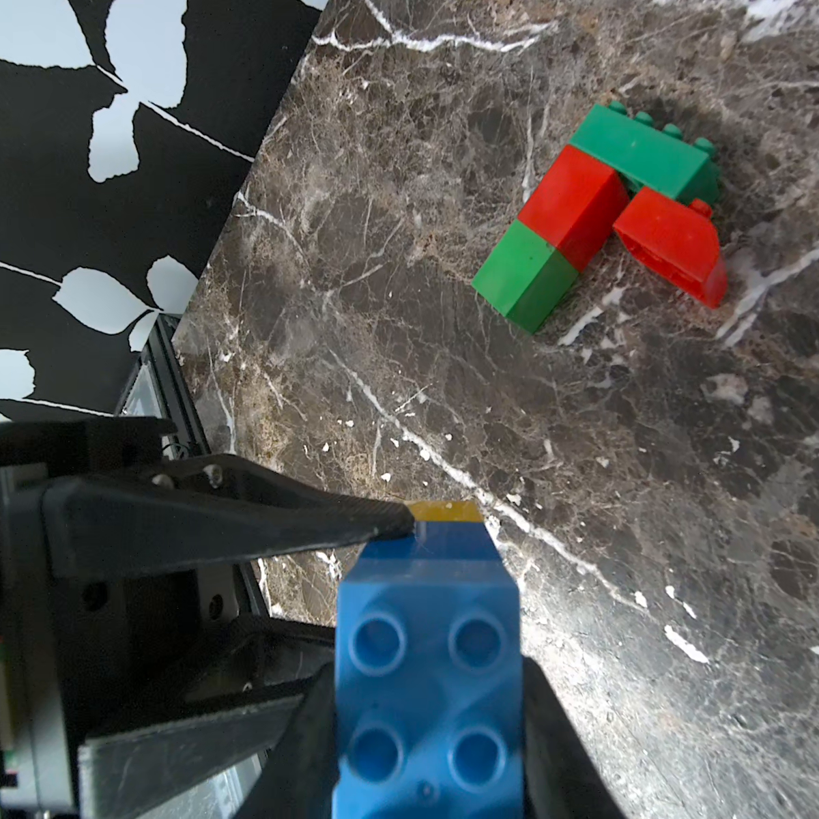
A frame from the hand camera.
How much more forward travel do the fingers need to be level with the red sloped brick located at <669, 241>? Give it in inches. 5.4 inches.
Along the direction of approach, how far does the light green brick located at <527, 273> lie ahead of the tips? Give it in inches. Something like 6.8 inches.
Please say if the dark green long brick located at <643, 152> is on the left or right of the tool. Should be right.
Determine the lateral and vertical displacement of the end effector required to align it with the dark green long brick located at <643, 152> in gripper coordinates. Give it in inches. To line the gripper up with the dark green long brick located at <643, 152> in its own frame, it should move 3.8 inches to the right and 3.8 inches up.
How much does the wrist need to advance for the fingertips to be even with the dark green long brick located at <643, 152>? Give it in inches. Roughly 6.5 inches.
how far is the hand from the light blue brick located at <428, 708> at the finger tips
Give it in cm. About 1.8 centimeters from the light blue brick located at <428, 708>.
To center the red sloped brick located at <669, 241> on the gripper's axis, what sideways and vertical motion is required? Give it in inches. The sideways and vertical offset from the gripper's axis to the red sloped brick located at <669, 241> is 3.9 inches to the right and 2.6 inches up.
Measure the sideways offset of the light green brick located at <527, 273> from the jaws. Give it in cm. Should be 5.1 centimeters to the right.
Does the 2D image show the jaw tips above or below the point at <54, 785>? The jaw tips appear above the point at <54, 785> in the 2D image.
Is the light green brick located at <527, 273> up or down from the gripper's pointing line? For pointing at the light green brick located at <527, 273>, the required vertical shift in the end effector's frame is up.
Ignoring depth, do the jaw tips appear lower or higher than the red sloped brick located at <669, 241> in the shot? In the shot, the jaw tips appear lower than the red sloped brick located at <669, 241>.
